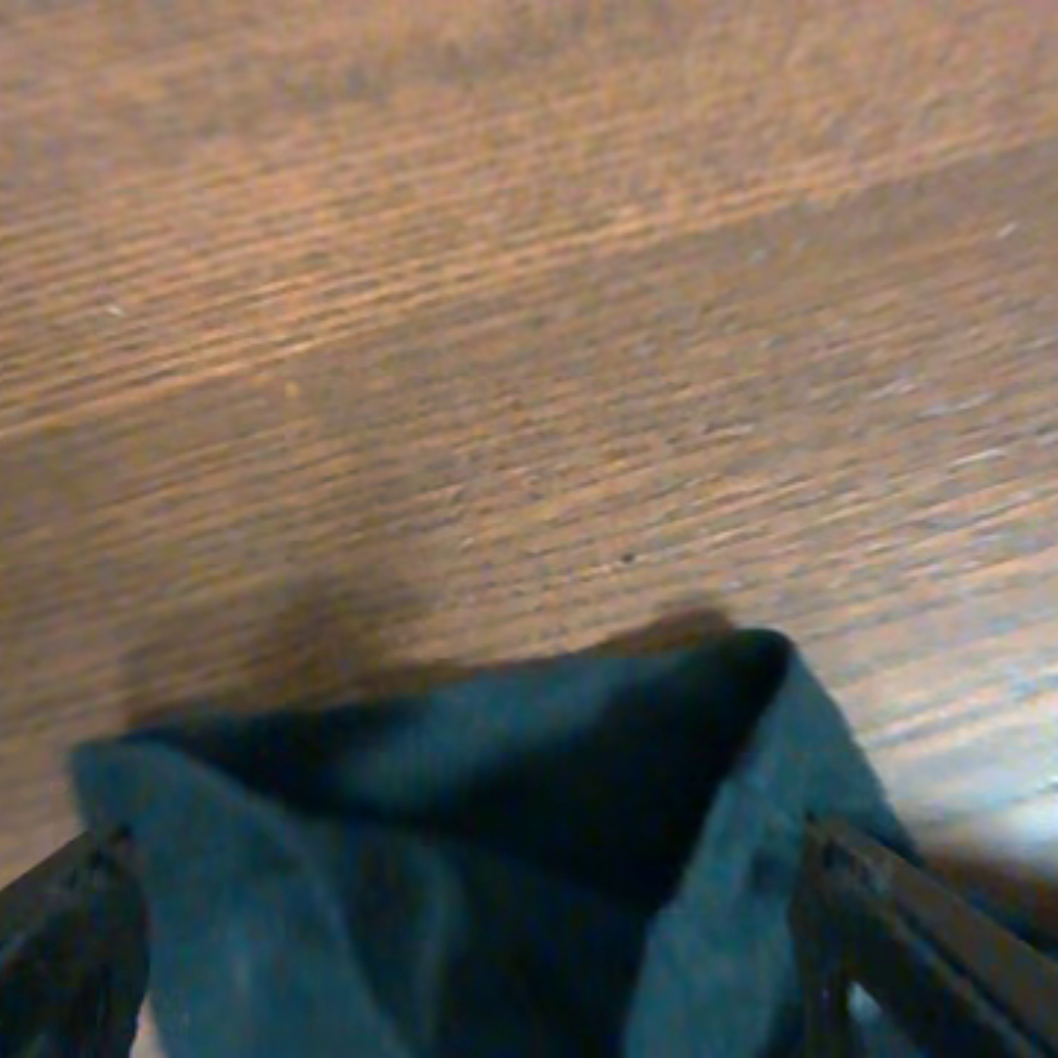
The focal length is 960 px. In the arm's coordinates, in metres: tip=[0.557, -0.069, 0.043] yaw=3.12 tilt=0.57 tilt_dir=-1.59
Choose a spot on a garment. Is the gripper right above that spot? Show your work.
Garment: at (468, 868)
Going straight down, the gripper lands at: (472, 792)
Offset right in the picture ≈ -0.001 m
Offset up in the picture ≈ -0.011 m
Picture right, in the arm's axes = (cos(yaw), sin(yaw)) = (cos(3.12), sin(3.12)) = (-1.000, 0.022)
Picture up, in the arm's axes = (-sin(yaw), cos(yaw)) = (-0.022, -1.000)
Move = offset right × picture right + offset up × picture up = -0.001 × (-1.000, 0.022) + (-0.011) × (-0.022, -1.000) = (0.001, 0.011) m
Goal = tip + move = (0.557, -0.069) + (0.001, 0.011) = (0.558, -0.058) m
Distance to move = √(0.001² + 0.011²) = 0.011 m
Lined up (within 0.02 m)? 0.011 < 0.02, so yes
